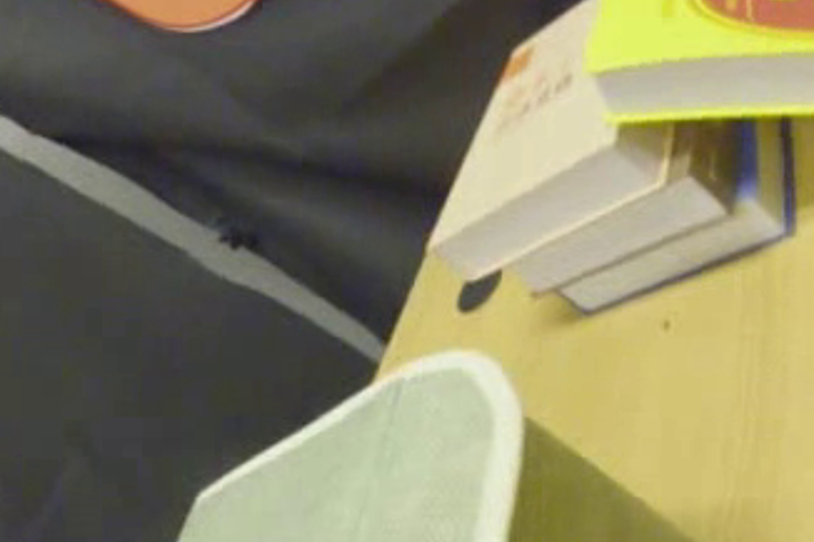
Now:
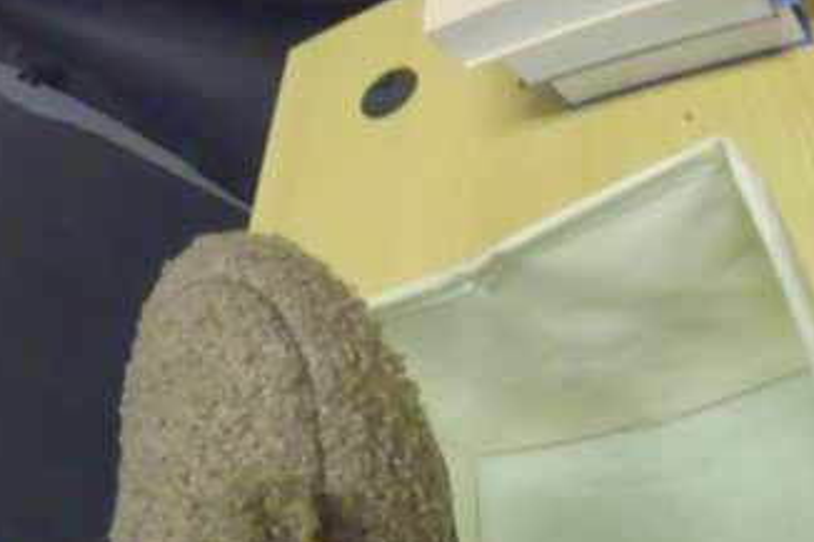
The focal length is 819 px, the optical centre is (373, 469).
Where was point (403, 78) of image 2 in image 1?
[499, 271]
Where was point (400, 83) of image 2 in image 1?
[489, 281]
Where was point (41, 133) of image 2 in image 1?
[241, 291]
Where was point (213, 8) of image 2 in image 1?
[368, 190]
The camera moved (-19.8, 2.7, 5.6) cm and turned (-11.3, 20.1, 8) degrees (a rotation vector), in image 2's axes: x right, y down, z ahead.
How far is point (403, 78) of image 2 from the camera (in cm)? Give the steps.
Match in image 1: (499, 271)
Lens distortion: too large to triangulate
Depth by eye ≈ 61.3 cm
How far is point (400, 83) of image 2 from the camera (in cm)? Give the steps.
Match in image 1: (489, 281)
Lens distortion: too large to triangulate
Depth by eye ≈ 61.3 cm
